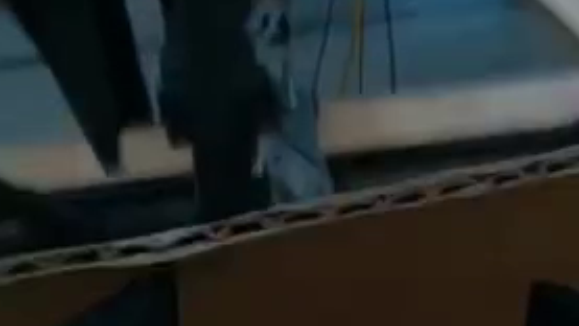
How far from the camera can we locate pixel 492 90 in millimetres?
712

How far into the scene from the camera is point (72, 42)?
213mm

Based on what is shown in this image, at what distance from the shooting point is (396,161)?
2.031 ft

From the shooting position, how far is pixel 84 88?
0.225 meters

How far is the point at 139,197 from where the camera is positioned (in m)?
0.600

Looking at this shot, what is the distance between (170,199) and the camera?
0.595 metres

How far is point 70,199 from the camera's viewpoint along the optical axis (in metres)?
0.598

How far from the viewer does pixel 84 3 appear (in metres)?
0.207

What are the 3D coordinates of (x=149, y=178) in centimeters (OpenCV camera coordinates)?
(-12.8, 1.5, 62.1)

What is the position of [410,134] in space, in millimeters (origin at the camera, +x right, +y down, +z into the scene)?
(117, -27, 655)

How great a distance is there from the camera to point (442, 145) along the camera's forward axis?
632 mm

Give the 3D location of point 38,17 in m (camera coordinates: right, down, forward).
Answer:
(-0.077, -0.045, 0.210)
